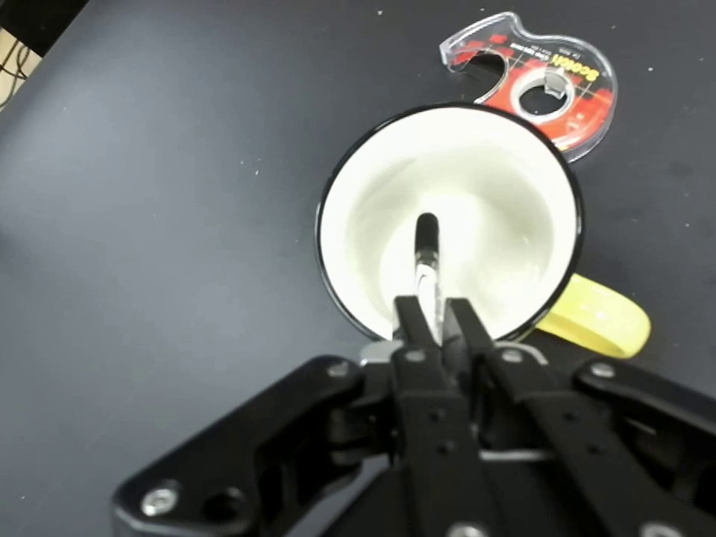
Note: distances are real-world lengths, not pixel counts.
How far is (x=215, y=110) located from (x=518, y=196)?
222 millimetres

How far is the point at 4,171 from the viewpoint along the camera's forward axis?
1.265 ft

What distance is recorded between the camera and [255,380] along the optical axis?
29.6cm

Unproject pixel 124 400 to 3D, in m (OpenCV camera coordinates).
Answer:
(-0.137, 0.077, 0.315)

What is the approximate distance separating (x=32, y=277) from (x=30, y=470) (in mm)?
122

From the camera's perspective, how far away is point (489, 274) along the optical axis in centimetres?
19.9

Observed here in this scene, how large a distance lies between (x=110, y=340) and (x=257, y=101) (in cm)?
17.3

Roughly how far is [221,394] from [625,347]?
0.203 m

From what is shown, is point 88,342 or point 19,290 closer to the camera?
point 88,342

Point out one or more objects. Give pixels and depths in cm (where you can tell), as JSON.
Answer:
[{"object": "pen", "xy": [427, 286]}, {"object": "red tape dispenser", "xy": [573, 97], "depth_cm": 26.7}, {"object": "cup", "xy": [371, 201], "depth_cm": 21.2}]

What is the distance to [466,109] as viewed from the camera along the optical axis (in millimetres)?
202

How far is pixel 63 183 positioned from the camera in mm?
367

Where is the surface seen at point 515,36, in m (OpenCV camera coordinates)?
(0.081, -0.119, 0.286)

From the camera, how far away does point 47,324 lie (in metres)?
0.343

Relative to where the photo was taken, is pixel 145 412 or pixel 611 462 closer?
pixel 611 462

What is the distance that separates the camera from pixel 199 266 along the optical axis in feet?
1.059

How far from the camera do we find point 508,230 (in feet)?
0.660
